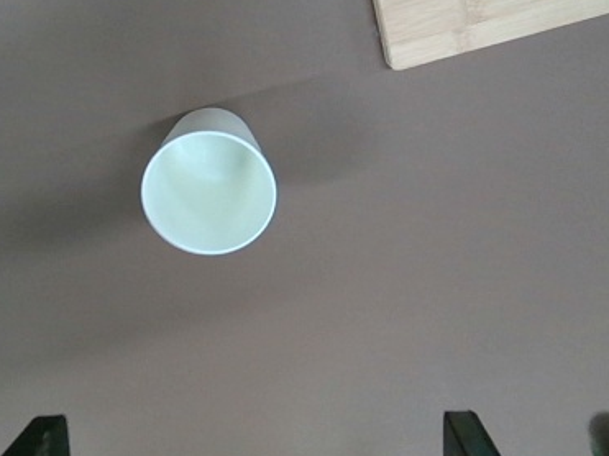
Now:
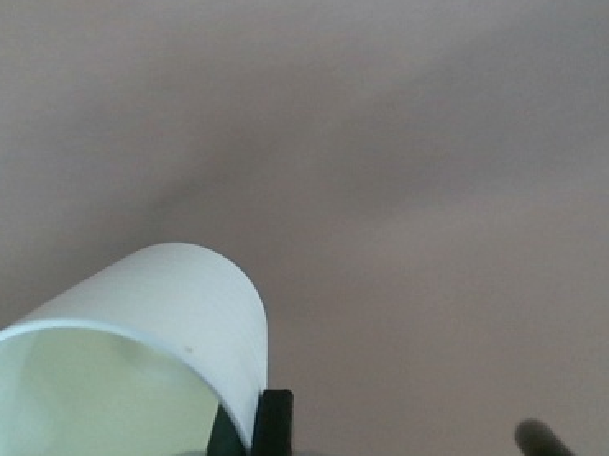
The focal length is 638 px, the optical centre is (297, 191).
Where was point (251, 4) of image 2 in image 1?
out of view
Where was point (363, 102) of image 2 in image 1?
[30, 58]
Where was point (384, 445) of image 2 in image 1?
[40, 317]
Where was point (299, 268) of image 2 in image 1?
out of view
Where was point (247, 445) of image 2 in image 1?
on the gripper
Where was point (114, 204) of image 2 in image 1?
out of view
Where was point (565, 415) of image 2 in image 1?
[177, 310]
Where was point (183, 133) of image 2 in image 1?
out of view
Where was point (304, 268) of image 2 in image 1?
out of view
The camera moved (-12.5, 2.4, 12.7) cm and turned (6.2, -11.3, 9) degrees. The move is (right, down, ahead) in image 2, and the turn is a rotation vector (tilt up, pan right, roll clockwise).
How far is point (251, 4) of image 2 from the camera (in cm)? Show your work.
Same point in image 1: out of view, so can't triangulate
Depth ≈ 29.0 cm
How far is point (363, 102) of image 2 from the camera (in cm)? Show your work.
Same point in image 1: (30, 58)
Lens distortion: small
Corrected for the turn = (30, 58) rotated by (-6.2, 11.3, -9) degrees = (160, 165)
Disparity in x = 160 - 363 = -203 px
Pixels from centre = 160 - 297 = -137 px
Depth = (focal length × move right - pixels from centre × move ahead) / disparity = (638 × (-12.5) - (-137) × 12.7) / (-203) = (-7975 - (-1739.9)) / (-203) = -6235.1 / (-203) = 30.7 cm
